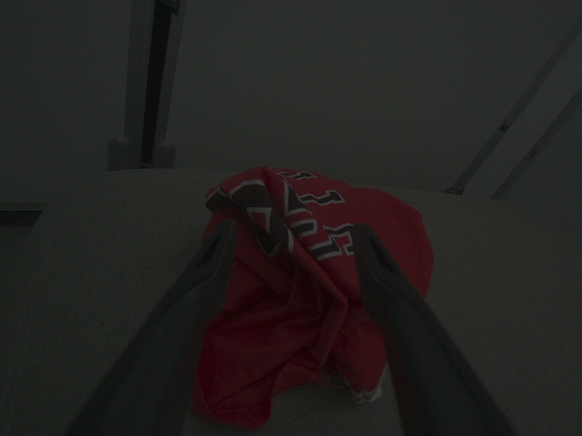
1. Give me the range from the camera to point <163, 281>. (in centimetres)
20.7 centimetres.
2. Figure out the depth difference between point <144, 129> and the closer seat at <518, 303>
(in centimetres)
26.2 centimetres.
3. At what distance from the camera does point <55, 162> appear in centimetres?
53.0 centimetres.
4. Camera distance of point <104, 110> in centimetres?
50.8 centimetres.
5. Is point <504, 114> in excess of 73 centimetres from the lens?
Yes.
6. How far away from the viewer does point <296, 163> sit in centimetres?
75.7 centimetres.
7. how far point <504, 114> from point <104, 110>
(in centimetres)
118.1 centimetres.
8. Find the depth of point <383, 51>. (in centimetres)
64.6 centimetres.
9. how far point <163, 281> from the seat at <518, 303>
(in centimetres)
34.7 centimetres.
